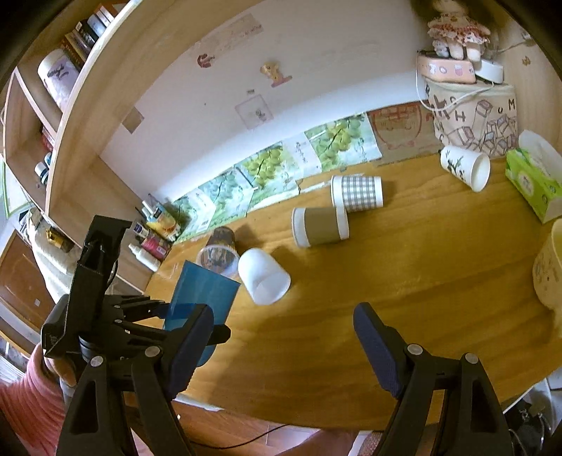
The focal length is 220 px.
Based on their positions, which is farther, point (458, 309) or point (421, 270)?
point (421, 270)

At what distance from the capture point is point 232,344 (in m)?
0.334

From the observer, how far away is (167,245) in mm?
690

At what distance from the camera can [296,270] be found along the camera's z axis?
36.6 centimetres

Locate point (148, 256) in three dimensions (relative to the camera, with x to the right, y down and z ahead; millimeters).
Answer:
(-462, 33, 635)

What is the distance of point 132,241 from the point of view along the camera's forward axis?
61.5 centimetres

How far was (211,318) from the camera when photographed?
11.2 cm

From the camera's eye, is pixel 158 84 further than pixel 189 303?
Yes

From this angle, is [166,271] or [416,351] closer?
[416,351]

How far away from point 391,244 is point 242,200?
1.467 feet

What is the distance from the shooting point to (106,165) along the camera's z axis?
0.544 m

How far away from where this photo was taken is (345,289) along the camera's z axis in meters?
0.300

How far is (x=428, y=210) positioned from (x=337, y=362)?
0.273 metres

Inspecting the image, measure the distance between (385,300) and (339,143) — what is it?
1.263 feet

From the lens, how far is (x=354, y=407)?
194 mm

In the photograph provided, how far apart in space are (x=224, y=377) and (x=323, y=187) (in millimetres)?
429

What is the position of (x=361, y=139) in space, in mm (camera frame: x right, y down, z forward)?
(185, -260, 450)

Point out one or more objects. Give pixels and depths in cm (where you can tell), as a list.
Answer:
- wooden table (404, 281): 26.0 cm
- green tissue box (534, 182)
- blue cup (206, 295): 18.5 cm
- cream mug (548, 267)
